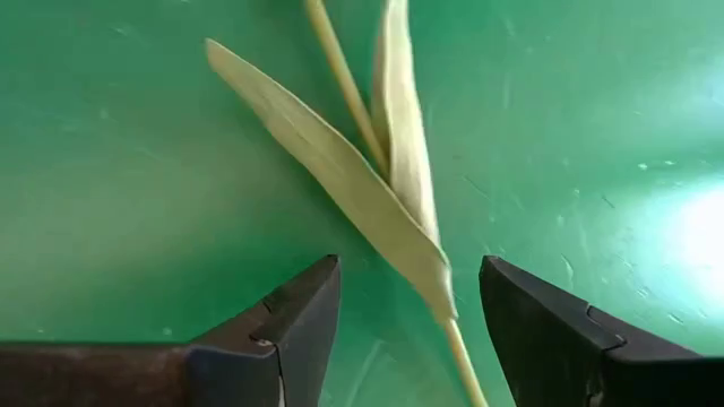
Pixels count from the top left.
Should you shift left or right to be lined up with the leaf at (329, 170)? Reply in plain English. To bring the tool in line with the leaf at (329, 170), nudge it left.
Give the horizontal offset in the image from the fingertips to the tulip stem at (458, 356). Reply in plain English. The arm's lateral step to align the jaws with the tulip stem at (458, 356) is 1.9 centimeters right.
